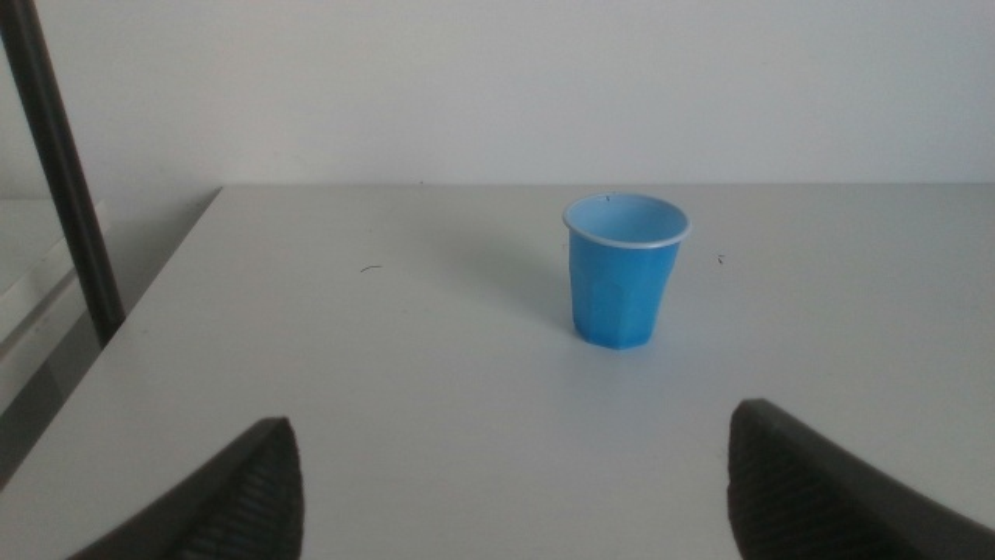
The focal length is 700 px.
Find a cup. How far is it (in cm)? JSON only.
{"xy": [624, 268], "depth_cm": 37.9}
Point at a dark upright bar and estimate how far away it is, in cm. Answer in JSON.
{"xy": [64, 171], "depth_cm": 39.5}
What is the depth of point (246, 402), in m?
0.370
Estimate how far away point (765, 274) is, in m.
0.503
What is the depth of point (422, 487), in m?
0.319
